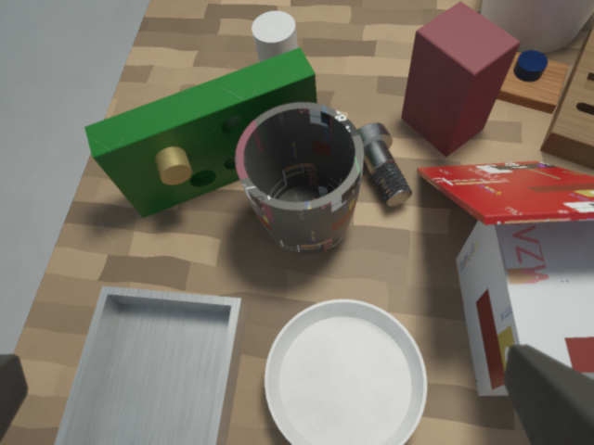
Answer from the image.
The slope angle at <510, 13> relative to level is 86 deg.
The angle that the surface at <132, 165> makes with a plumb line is 0 deg.
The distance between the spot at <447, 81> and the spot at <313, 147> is 10 cm.
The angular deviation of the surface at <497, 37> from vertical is 90 deg.
